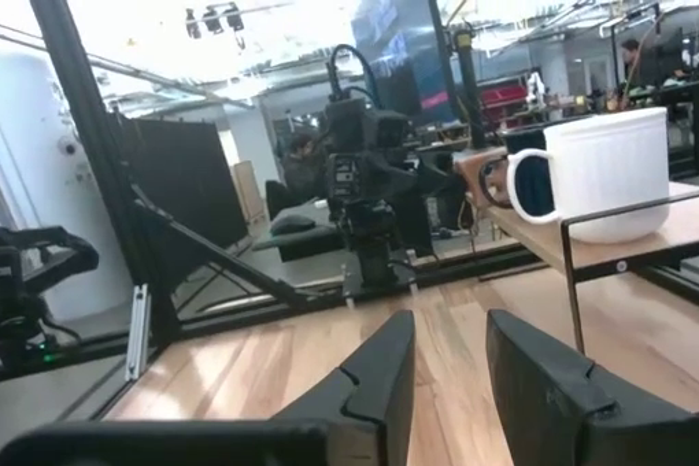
How far is it from the fingertips to the white mug @ (605, 152)? In cm, please. Digits only. 25.5
